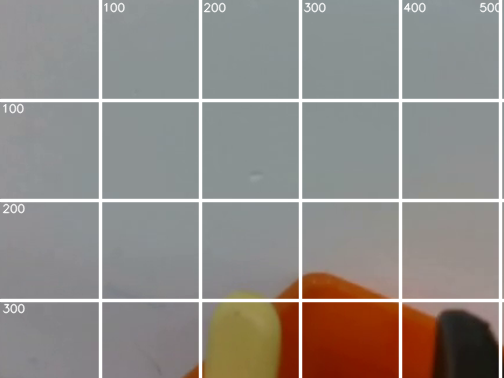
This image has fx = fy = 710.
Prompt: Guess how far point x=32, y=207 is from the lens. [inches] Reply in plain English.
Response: Measured from the camera, point x=32, y=207 is 15 inches away.

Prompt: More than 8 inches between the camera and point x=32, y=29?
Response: Yes

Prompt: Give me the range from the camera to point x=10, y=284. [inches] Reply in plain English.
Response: The depth of point x=10, y=284 is 17 inches.

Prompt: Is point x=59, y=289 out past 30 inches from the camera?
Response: No

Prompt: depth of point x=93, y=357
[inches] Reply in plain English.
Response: The distance between the lens and point x=93, y=357 is 16 inches.

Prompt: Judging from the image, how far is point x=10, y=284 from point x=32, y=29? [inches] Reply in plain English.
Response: The Euclidean distance from point x=10, y=284 to point x=32, y=29 measures 6 inches.

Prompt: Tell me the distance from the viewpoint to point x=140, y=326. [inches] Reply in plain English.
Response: The depth of point x=140, y=326 is 16 inches.

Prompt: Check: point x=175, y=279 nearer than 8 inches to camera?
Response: No

